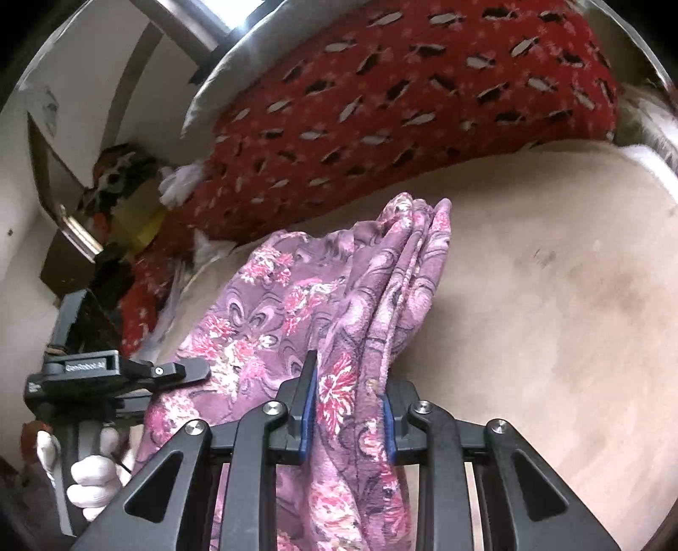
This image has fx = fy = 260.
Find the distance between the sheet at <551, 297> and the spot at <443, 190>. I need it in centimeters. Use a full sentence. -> Measured in 3D, the distance from the sheet at <551, 297> to the spot at <443, 190> is 19.3 centimeters.
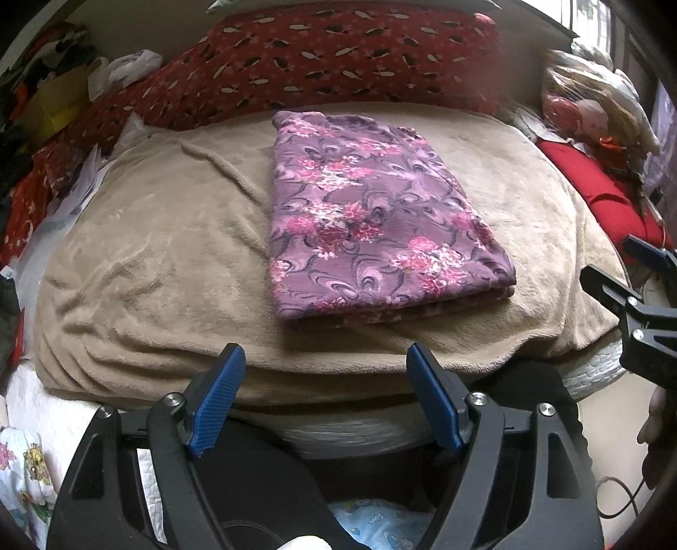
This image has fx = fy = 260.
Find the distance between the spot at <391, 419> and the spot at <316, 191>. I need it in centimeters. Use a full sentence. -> Measured in 3D, the distance from the spot at <391, 419> to the spot at <316, 191> is 21.8 centimeters.
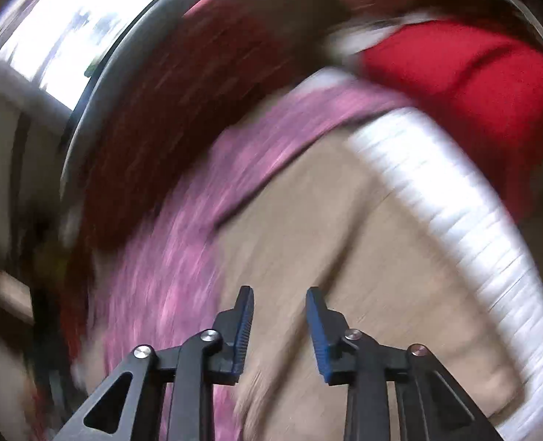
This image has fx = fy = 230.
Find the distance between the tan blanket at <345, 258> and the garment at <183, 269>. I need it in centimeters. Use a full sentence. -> Measured in 3D, the distance from the tan blanket at <345, 258> to the garment at <183, 269> is 23.2 centimeters.
